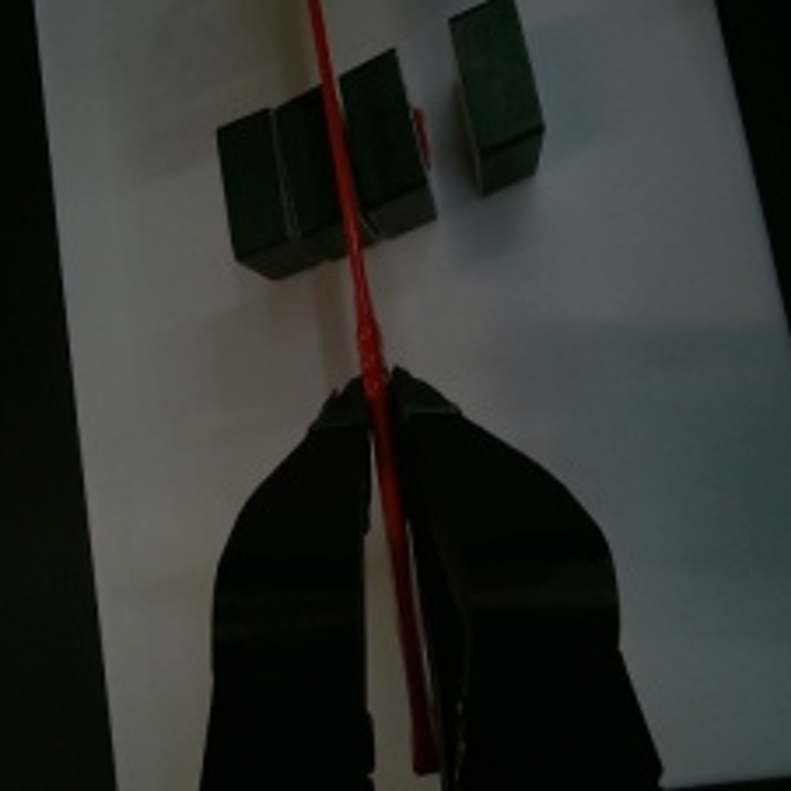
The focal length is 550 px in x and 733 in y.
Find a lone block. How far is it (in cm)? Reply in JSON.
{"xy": [495, 89], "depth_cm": 17.5}
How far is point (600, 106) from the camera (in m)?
0.206
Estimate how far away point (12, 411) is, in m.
0.254
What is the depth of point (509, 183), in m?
0.207
